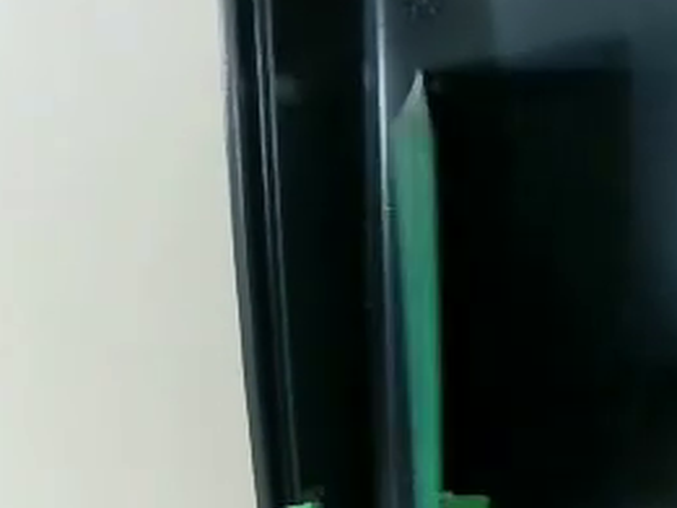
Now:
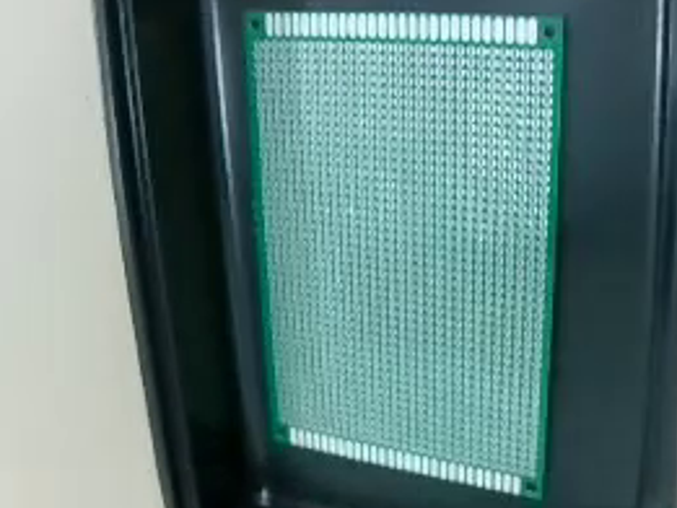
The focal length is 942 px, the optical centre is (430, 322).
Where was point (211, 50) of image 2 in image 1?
[373, 100]
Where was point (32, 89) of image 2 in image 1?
[164, 125]
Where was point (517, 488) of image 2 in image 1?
out of view
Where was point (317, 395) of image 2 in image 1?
out of view
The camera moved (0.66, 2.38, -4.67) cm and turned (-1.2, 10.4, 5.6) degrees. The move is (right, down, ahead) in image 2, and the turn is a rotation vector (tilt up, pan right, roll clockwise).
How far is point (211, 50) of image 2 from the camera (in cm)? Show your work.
Same point in image 1: (373, 100)
Lens distortion: too large to triangulate
Depth ≈ 22.6 cm
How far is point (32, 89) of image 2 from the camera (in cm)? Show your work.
Same point in image 1: (164, 125)
Lens distortion: too large to triangulate
Depth ≈ 25.8 cm
